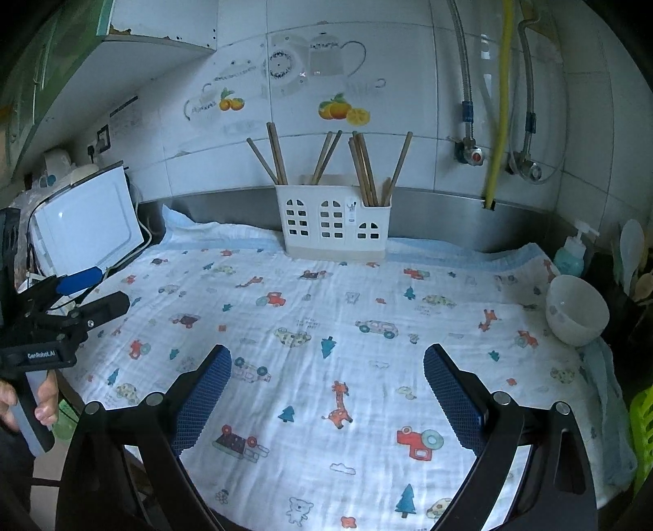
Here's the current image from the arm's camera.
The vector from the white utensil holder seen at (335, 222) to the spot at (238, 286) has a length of 19.5 cm.
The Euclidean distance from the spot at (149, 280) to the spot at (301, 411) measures 42.2 cm.
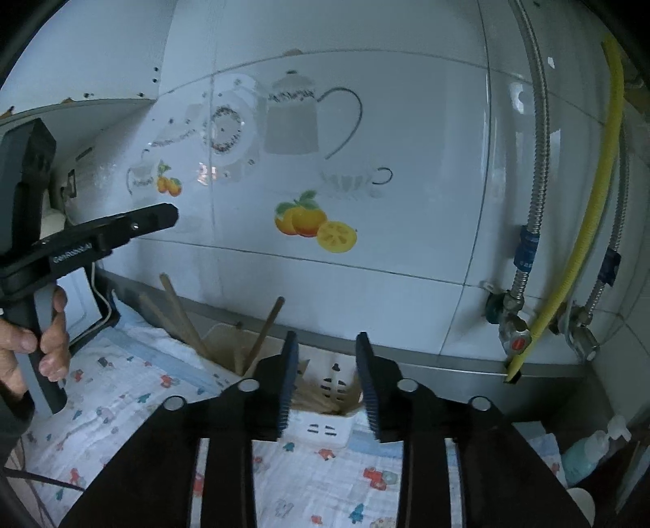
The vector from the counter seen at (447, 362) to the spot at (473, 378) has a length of 4.8 cm.
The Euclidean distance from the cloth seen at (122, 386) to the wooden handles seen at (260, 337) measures 34.9 cm.
